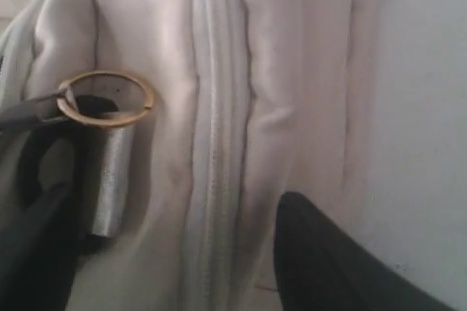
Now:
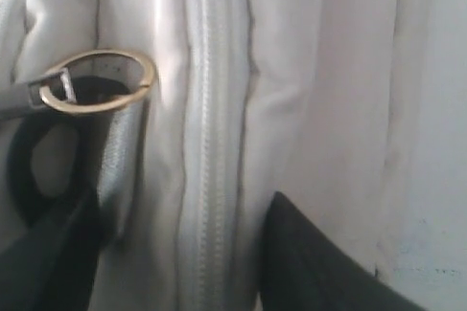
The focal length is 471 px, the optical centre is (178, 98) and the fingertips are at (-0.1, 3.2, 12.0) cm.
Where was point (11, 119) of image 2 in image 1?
[22, 132]
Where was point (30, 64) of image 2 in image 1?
[39, 84]
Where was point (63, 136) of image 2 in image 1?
[65, 149]
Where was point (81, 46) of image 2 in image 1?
[79, 69]
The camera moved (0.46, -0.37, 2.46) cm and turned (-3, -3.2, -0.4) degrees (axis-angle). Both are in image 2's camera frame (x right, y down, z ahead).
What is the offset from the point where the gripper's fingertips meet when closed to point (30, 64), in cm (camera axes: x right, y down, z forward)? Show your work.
Match in image 1: (39, 84)
Lens distortion: small
With the camera's turn undone = (39, 84) rotated by (3, 3.2, 0.4) degrees = (67, 59)
Parallax in x = 67 - 30 = 37 px
Pixels from centre = 67 - 178 = -111 px
Depth = (focal length × move right - pixels from centre × move ahead) / parallax = (471 × 0.46 - (-111) × 2.46) / 37 = (216.66 - (-273.06)) / 37 = 489.72 / 37 = 13.2 cm
Right of the camera = (x - centre x) × depth / focal length = (30 - 178) × 13.2 / 471 = -4.1 cm
Down from the camera = (y - centre y) × depth / focal length = (64 - 98) × 13.2 / 471 = -1.0 cm
From the fingertips = (right, down, depth) - fingertips = (-4.1, -1.0, 13.2) - (-0.1, 3.2, 12.0) = (-4.0, -4.2, 1.2) cm
Between the fingers? no
